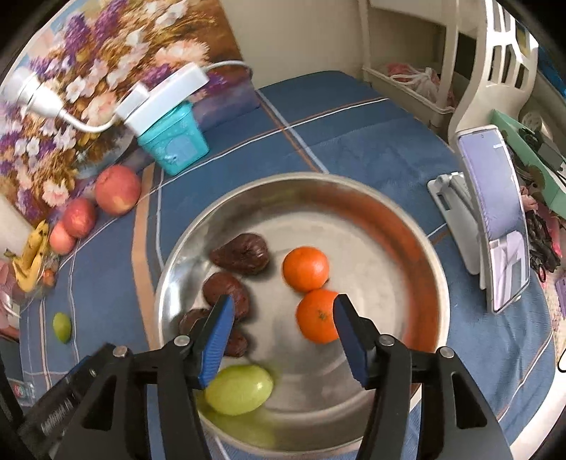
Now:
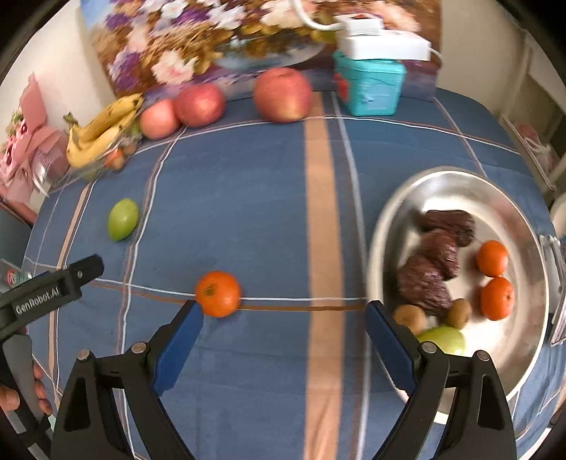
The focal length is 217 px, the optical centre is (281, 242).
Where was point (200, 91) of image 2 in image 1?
[72, 210]
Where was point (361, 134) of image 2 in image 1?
[172, 197]
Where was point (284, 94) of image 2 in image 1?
[109, 196]
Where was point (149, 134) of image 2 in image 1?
[60, 252]
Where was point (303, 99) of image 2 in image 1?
[126, 189]
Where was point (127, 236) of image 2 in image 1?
[69, 338]
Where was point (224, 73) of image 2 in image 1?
[86, 182]
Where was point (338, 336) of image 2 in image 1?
hidden
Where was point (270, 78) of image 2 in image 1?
[99, 186]
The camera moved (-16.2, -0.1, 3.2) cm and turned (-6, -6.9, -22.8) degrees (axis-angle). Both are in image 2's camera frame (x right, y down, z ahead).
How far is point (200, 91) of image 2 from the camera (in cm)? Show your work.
Match in image 1: (72, 210)
Lens distortion: too large to triangulate
Depth ≈ 22.9 cm
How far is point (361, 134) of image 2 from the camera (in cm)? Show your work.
Match in image 1: (172, 197)
Lens distortion: too large to triangulate
Depth ≈ 21.4 cm
